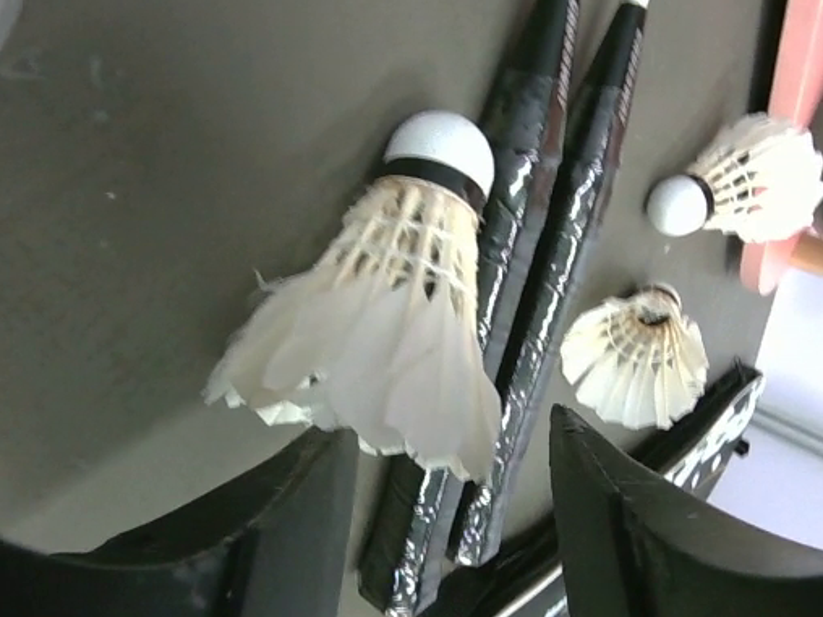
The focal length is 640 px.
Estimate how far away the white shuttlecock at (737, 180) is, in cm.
31.4
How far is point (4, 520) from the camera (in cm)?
11.7
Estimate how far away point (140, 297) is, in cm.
12.0
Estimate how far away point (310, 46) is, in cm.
12.6
